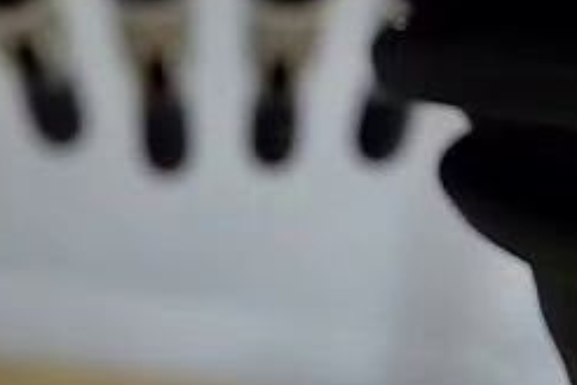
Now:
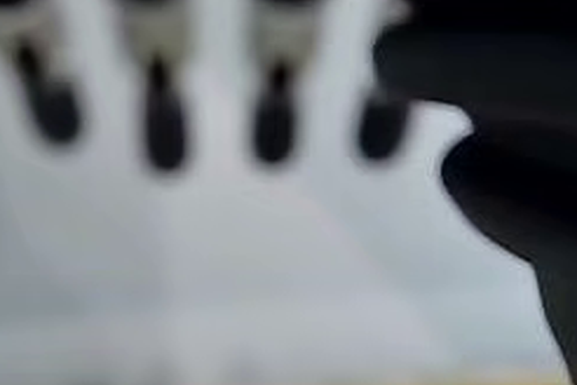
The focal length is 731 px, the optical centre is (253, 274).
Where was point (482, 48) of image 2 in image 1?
on the gripper
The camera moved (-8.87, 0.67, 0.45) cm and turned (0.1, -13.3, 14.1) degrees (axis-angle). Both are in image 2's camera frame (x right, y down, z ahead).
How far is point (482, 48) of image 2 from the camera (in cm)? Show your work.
Same point in image 1: it moves with the camera, so can't triangulate
Estimated depth ~ 6.2 cm
